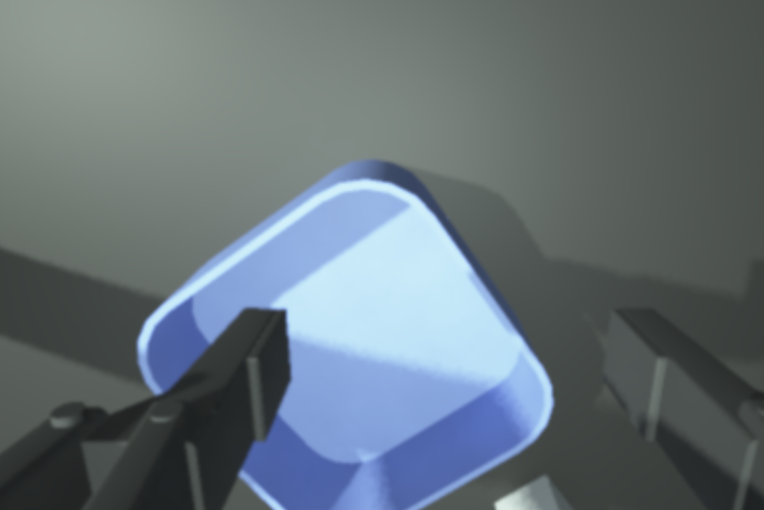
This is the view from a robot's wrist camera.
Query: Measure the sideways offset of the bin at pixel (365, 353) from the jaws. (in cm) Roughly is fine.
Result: left: 3 centimeters
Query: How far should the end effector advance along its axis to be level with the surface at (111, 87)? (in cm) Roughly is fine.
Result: 12 centimeters
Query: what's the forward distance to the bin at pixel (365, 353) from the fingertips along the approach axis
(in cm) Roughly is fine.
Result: 13 centimeters
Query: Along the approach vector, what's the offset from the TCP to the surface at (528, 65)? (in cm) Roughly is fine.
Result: 13 centimeters
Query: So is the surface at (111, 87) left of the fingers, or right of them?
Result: left
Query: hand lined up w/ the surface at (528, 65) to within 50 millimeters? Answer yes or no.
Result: no
